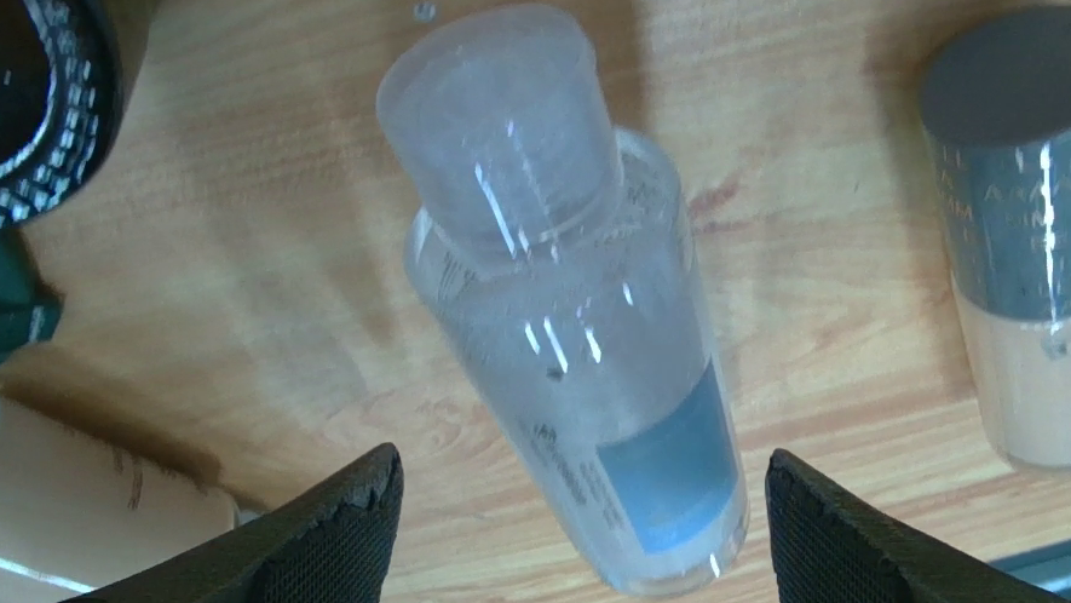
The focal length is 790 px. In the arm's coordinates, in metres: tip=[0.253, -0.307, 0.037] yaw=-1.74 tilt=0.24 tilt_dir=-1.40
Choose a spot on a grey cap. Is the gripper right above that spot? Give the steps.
Grey cap: at (1029, 92)
Where the gripper would land: (555, 365)
Offset right in the picture ≈ 0.068 m
Offset up in the picture ≈ 0.065 m
Picture right, in the arm's axes = (cos(yaw), sin(yaw)) = (cos(-1.74), sin(-1.74)) = (-0.168, -0.986)
Picture up, in the arm's axes = (-sin(yaw), cos(yaw)) = (0.986, -0.168)
Move = offset right × picture right + offset up × picture up = 0.068 × (-0.168, -0.986) + 0.065 × (0.986, -0.168) = (0.053, -0.078) m
Target = tip + move = (0.253, -0.307) + (0.053, -0.078) = (0.306, -0.385) m
Distance to move = √(0.053² + (-0.078)²) = 0.094 m
Lined up (within 0.02 m)? 0.094 ≥ 0.02, so no
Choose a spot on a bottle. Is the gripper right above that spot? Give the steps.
Bottle: at (551, 237)
Where the gripper would land: (555, 365)
Offset right in the picture ≈ -0.006 m
Offset up in the picture ≈ 0.058 m
Picture right, in the arm's axes = (cos(yaw), sin(yaw)) = (cos(-1.74), sin(-1.74)) = (-0.168, -0.986)
Picture up, in the arm's axes = (-sin(yaw), cos(yaw)) = (0.986, -0.168)
Move = offset right × picture right + offset up × picture up = -0.006 × (-0.168, -0.986) + 0.058 × (0.986, -0.168) = (0.058, -0.004) m
Target = tip + move = (0.253, -0.307) + (0.058, -0.004) = (0.311, -0.311) m
Distance to move = √(0.058² + (-0.004)²) = 0.058 m
Lined up (within 0.02 m)? 0.058 ≥ 0.02, so no
